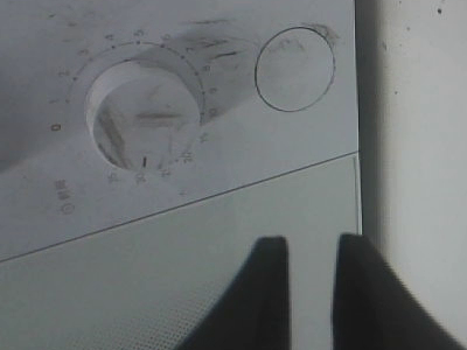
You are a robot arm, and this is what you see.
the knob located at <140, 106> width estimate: 0.036 m
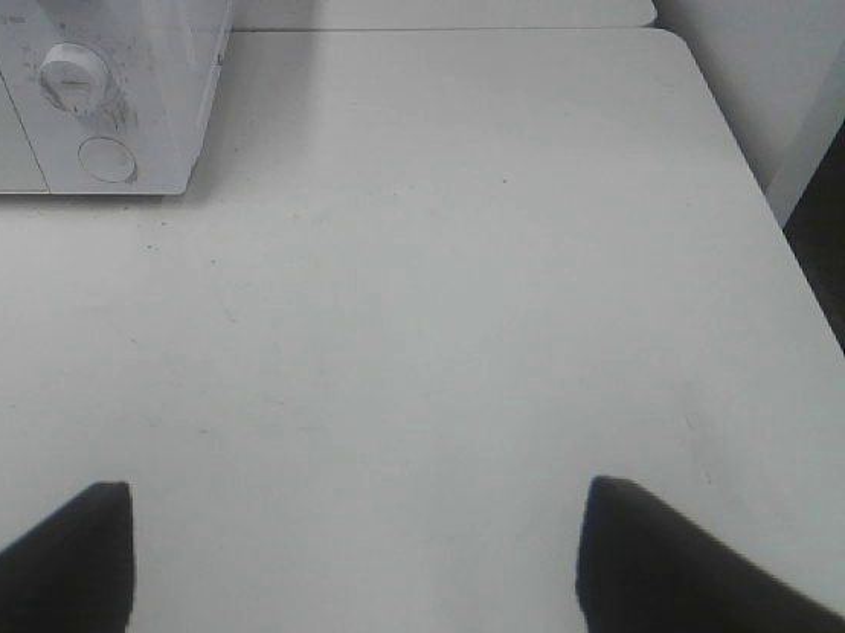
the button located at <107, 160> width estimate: 0.036 m
